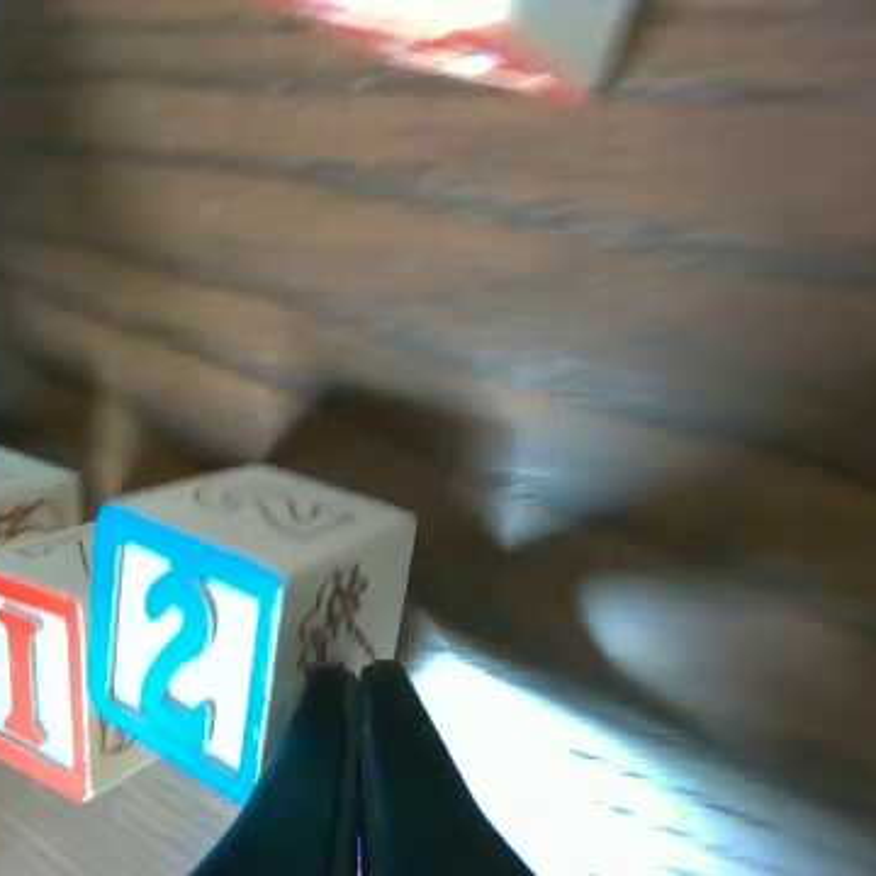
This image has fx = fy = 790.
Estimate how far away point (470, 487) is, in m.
0.10
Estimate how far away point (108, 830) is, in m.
0.15
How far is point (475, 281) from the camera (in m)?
0.10
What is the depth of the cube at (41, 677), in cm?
11.1
